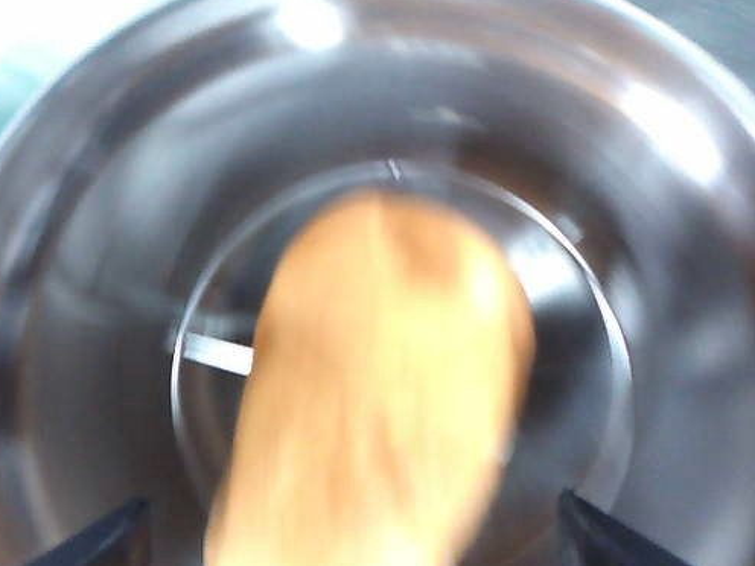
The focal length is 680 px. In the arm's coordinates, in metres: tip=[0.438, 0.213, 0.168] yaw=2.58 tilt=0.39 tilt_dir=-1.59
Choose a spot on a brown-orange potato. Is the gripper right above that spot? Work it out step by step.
Brown-orange potato: at (366, 432)
Where the gripper would land: (364, 513)
Error right in the picture ≈ 0.000 m
Error up in the picture ≈ 0.014 m
Picture right, in the arm's axes = (cos(yaw), sin(yaw)) = (cos(2.58), sin(2.58)) = (-0.846, 0.533)
Picture up, in the arm's axes = (-sin(yaw), cos(yaw)) = (-0.533, -0.846)
Move = error right × picture right + error up × picture up = 0.000 × (-0.846, 0.533) + 0.014 × (-0.533, -0.846) = (-0.007, -0.012) m
Target = tip + move = (0.438, 0.213) + (-0.007, -0.012) = (0.431, 0.201) m
Distance to move = √((-0.007)² + (-0.012)²) = 0.014 m
Lined up (within 0.02 m)? 0.014 < 0.02, so yes
